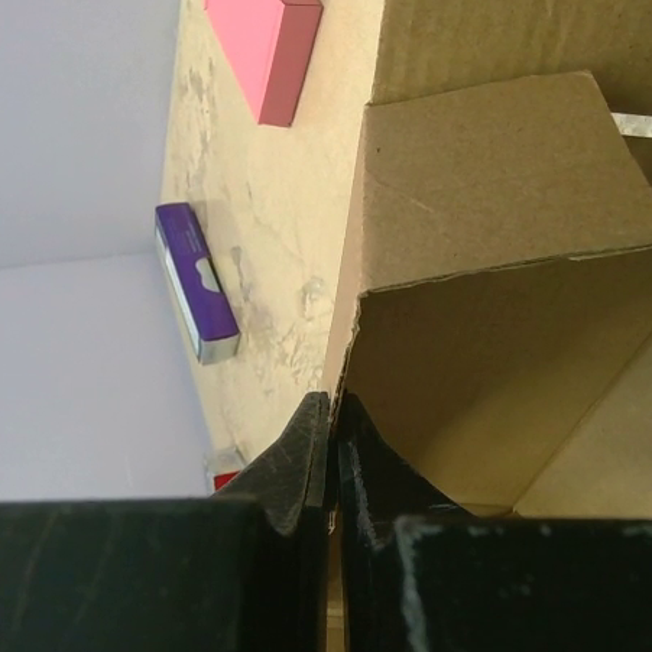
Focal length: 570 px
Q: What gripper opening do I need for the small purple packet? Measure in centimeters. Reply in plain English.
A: Width-wise, the small purple packet comes in at 4.9 centimeters.
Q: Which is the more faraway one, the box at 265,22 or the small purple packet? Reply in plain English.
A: Out of the box at 265,22 and the small purple packet, the one further from the camera is the small purple packet.
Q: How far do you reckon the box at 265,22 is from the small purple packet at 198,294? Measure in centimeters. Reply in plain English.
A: The segment joining the box at 265,22 and the small purple packet at 198,294 has a length of 31.7 centimeters.
